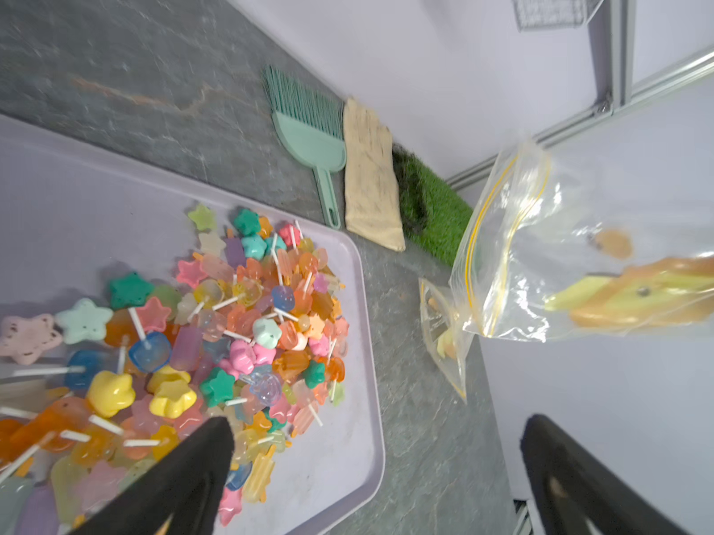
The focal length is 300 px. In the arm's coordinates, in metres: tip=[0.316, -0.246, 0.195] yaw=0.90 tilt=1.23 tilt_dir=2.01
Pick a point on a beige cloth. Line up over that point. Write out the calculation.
Beige cloth: pixel (374, 220)
Spot straight below the gripper: (154, 444)
Gap right in the image ≈ 0.200 m
Gap up in the image ≈ 0.279 m
Image right, in the arm's axes = (cos(yaw), sin(yaw)) = (cos(0.90), sin(0.90)) = (0.622, 0.783)
Image up, in the arm's axes = (-sin(yaw), cos(yaw)) = (-0.783, 0.622)
Move = gap right × image right + gap up × image up = 0.200 × (0.622, 0.783) + 0.279 × (-0.783, 0.622) = (-0.094, 0.330) m
New position = tip + move = (0.316, -0.246) + (-0.094, 0.330) = (0.222, 0.084) m
Distance to move = √((-0.094)² + 0.330²) = 0.343 m
Lined up to begin with (within 0.02 m)? 0.343 ≥ 0.02, so no
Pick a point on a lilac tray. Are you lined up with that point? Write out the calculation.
Lilac tray: pixel (56, 212)
Spot straight below the gripper: (154, 444)
Gap right in the image ≈ -0.091 m
Gap up in the image ≈ 0.112 m
Image right, in the arm's axes = (cos(yaw), sin(yaw)) = (cos(0.90), sin(0.90)) = (0.622, 0.783)
Image up, in the arm's axes = (-sin(yaw), cos(yaw)) = (-0.783, 0.622)
Move = gap right × image right + gap up × image up = -0.091 × (0.622, 0.783) + 0.112 × (-0.783, 0.622) = (-0.144, -0.002) m
New position = tip + move = (0.316, -0.246) + (-0.144, -0.002) = (0.172, -0.248) m
Distance to move = √((-0.144)² + (-0.002)²) = 0.144 m
Lined up (within 0.02 m)? 0.144 ≥ 0.02, so no
